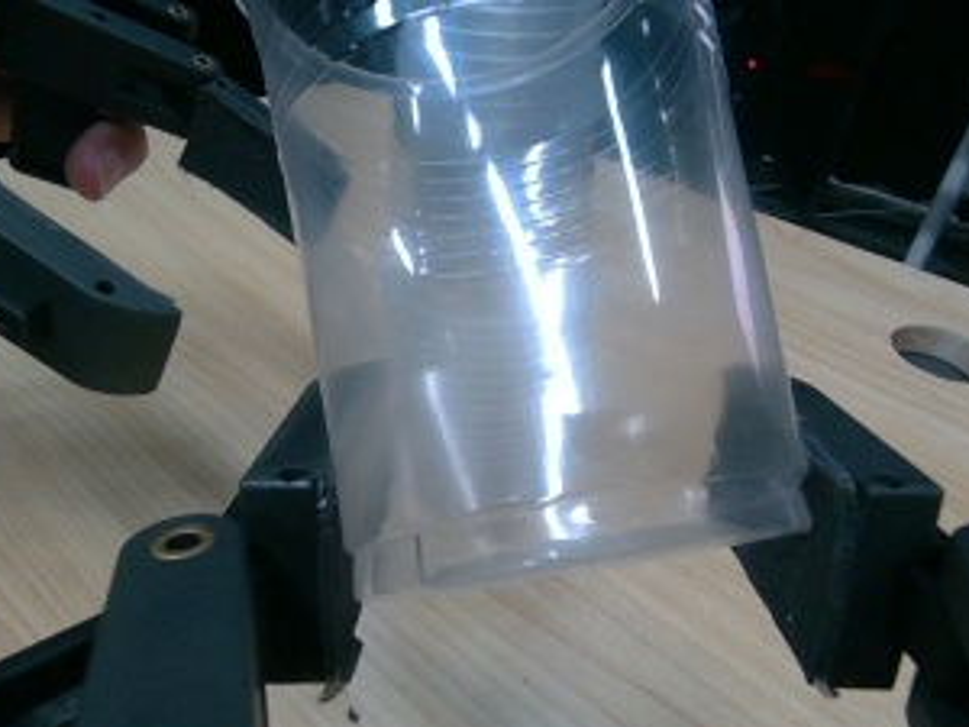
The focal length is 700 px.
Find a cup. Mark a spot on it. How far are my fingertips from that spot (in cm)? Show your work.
Where the fingertips would meet: pixel (539, 428), depth ≈ 11.2 cm
Cup: pixel (544, 292), depth ≈ 6.9 cm
Ahead = object depth − fingertip depth = 6.9 − 11.2 = -4.3 cm
Right of the fingertips ≈ -0.3 cm
Down from the fingertips ≈ -1.6 cm
Distance = √(ahead² + right² + down²) = √((-4.3)² + (-0.3)² + (-1.6)²) = 4.6 cm
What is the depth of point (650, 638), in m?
0.225
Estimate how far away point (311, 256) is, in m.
0.077
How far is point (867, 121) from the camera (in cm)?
190.8
